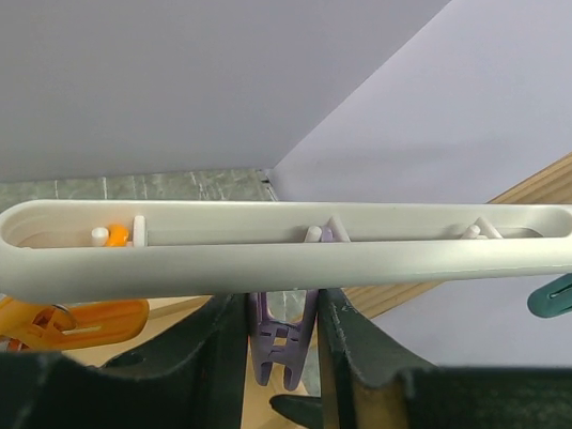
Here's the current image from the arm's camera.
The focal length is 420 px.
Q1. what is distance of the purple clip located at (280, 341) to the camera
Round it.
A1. Approximately 0.14 metres

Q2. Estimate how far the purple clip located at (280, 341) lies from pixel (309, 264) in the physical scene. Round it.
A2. Approximately 0.05 metres

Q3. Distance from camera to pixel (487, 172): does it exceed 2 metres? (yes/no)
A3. No

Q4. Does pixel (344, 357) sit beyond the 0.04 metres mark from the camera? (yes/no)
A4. Yes

